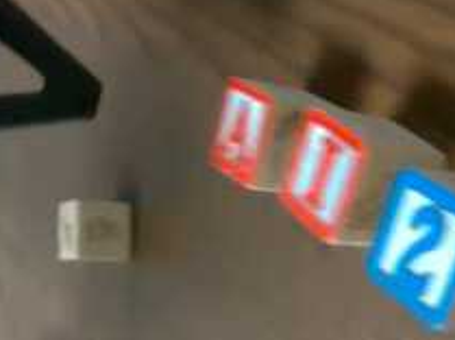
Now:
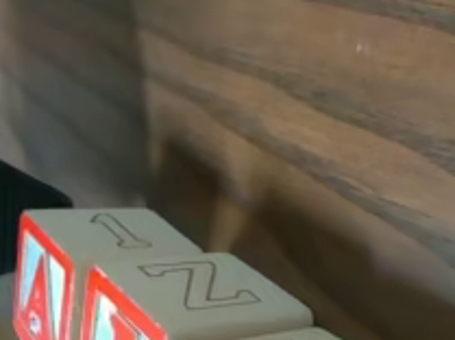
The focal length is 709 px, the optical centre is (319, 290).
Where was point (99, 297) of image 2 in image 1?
[310, 126]
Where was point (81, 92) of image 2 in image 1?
[273, 20]
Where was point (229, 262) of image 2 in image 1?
[388, 126]
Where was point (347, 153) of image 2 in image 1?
out of view
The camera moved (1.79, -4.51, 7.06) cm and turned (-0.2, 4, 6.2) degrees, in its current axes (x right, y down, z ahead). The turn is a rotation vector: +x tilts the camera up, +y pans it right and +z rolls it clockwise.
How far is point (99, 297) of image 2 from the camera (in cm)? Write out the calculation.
Match in image 1: (310, 126)
Lens distortion: small
Corrected for the turn = (310, 126) rotated by (0.2, -4, -6.2) degrees = (243, 127)
Parallax in y = 127 - 297 = -170 px
Pixels from centre = 127 - 290 = -163 px
Depth = (focal length * move down - pixels from centre * move ahead) / parallax = (709 * (-4.51) - (-163) * 7.06) / (-170) = (-3197.59 - (-1150.78)) / (-170) = -2046.81 / (-170) = 12.0 cm
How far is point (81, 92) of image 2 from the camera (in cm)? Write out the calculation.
Match in image 1: (273, 20)
Lens distortion: small
Corrected for the turn = (273, 20) rotated by (0.2, -4, -6.2) degrees = (194, 24)
Parallax in x = 194 - 81 = 113 px
Pixels from centre = 194 - 319 = -125 px
Depth = (focal length * move right - pixels from centre * move ahead) / parallax = (709 * 1.79 - (-125) * 7.06) / 113 = (1269.11 - (-882.5)) / 113 = 2151.61 / 113 = 19.0 cm
